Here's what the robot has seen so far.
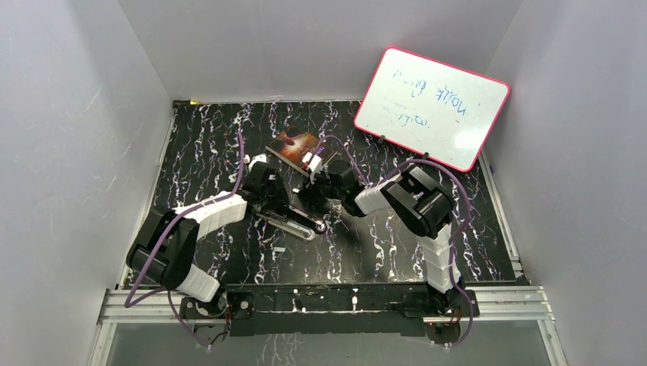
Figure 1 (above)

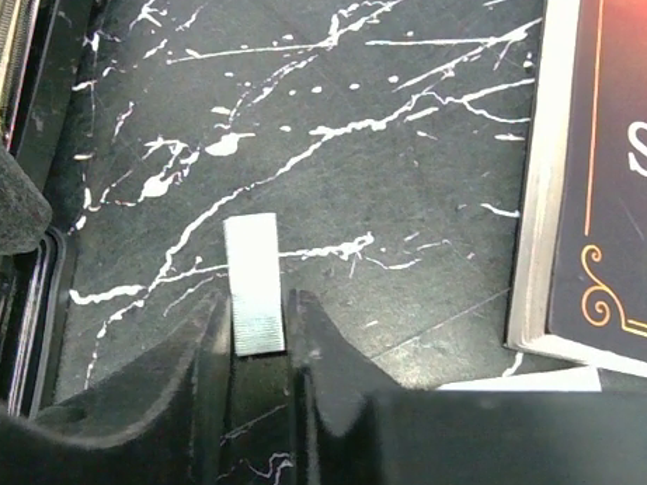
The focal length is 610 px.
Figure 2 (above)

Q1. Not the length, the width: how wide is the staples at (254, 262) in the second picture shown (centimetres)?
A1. 1.2

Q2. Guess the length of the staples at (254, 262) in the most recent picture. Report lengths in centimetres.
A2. 3.4

